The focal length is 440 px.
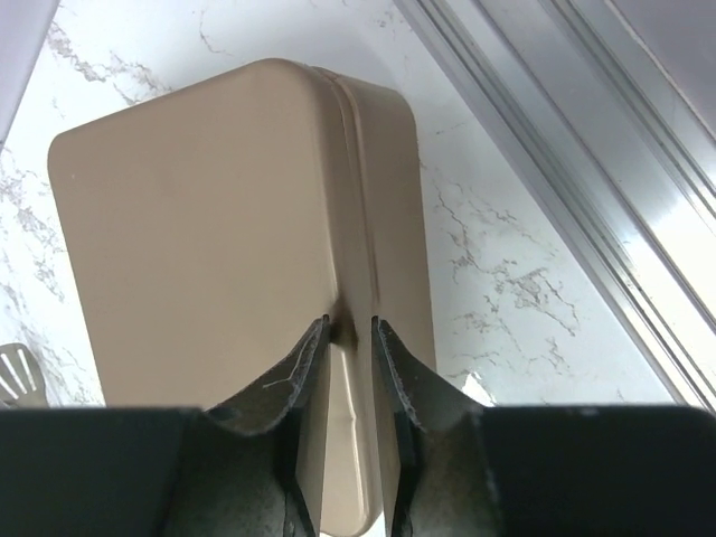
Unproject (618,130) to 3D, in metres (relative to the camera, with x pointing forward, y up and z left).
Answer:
(0.163, 0.052, -0.099)

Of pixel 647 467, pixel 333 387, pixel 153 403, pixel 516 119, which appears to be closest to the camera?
pixel 647 467

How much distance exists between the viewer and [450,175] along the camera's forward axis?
193 mm

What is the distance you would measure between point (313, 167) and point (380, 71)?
0.082 m

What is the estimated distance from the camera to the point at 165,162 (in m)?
0.177

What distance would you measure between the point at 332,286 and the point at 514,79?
0.369 feet

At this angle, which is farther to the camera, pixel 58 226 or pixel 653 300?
pixel 58 226

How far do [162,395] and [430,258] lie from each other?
147 mm

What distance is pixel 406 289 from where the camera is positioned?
7.38 inches

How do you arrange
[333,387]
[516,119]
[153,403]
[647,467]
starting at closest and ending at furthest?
[647,467] → [333,387] → [516,119] → [153,403]

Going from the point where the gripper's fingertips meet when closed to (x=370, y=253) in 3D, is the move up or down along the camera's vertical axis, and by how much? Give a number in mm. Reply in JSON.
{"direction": "up", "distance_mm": 27}

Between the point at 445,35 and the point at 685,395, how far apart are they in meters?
0.174

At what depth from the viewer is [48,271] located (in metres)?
0.385

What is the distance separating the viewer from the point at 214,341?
0.186 metres

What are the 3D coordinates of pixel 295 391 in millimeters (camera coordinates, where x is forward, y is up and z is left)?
(88, -24, 12)

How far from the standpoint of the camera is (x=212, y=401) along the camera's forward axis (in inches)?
7.70

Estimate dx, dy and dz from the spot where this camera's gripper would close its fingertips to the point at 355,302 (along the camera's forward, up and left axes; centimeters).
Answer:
(0.4, 0.9, -0.2)

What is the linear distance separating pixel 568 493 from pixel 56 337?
0.480 meters

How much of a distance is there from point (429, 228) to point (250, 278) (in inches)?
3.36

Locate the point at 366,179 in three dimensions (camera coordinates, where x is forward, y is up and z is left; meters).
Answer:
(0.156, 0.032, -0.004)

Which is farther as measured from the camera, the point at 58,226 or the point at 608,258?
the point at 58,226

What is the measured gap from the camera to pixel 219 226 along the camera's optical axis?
169 millimetres

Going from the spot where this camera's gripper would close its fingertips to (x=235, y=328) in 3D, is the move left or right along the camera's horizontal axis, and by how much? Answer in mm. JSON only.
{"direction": "left", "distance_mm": 47}

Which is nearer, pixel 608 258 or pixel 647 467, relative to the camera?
pixel 647 467

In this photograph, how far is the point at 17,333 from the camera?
0.445 m

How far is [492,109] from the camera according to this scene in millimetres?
180

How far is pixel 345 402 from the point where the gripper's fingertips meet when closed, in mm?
28
